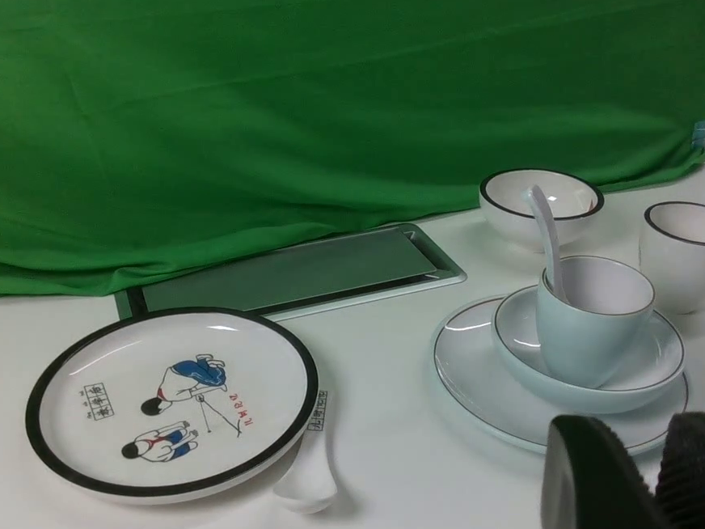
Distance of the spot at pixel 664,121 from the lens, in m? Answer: 0.842 metres
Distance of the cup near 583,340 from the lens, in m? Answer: 0.476 metres
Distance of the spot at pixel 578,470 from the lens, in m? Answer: 0.098 metres
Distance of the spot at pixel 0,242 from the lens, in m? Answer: 0.608 metres
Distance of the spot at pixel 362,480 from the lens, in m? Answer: 0.454 metres
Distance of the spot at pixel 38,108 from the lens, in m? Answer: 0.577 metres
